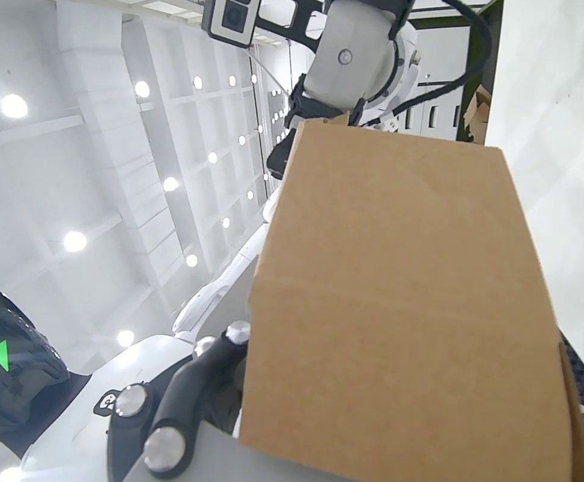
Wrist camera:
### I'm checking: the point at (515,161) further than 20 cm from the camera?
yes

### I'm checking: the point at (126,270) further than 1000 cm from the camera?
no

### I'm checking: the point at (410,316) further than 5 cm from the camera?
yes

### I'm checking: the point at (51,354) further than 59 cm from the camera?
no

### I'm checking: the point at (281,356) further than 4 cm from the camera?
yes

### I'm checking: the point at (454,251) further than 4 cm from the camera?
yes

